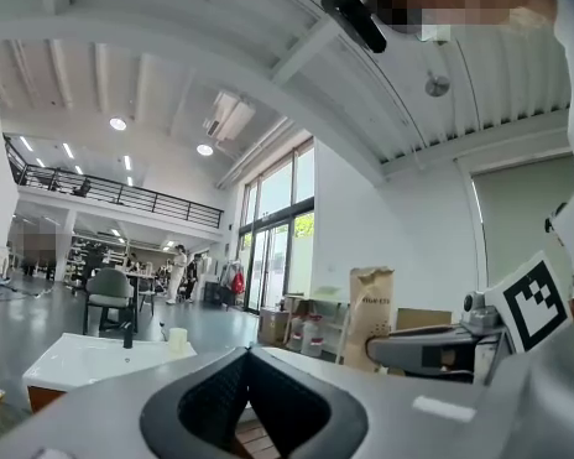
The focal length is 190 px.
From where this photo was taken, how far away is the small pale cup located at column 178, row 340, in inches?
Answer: It's about 24.9 in away.
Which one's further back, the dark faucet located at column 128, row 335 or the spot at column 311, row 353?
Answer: The spot at column 311, row 353 is farther.
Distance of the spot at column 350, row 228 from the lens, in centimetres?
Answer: Maybe 293.9 cm.
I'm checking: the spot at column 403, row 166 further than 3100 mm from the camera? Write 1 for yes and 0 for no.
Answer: 0
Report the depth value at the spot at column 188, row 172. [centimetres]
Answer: It's about 670.1 cm away.
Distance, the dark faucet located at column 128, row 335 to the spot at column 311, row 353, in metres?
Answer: About 2.200 m.
